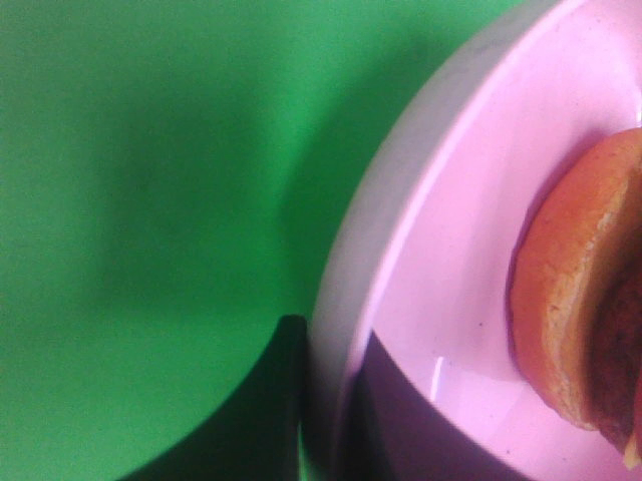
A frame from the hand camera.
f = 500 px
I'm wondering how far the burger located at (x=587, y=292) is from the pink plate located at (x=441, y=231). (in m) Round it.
0.05m
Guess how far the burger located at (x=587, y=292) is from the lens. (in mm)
136mm
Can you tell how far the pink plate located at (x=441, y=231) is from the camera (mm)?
126mm
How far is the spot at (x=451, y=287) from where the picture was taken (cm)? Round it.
13cm
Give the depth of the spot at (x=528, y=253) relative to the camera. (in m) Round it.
0.15m
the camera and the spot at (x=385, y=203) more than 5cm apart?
yes
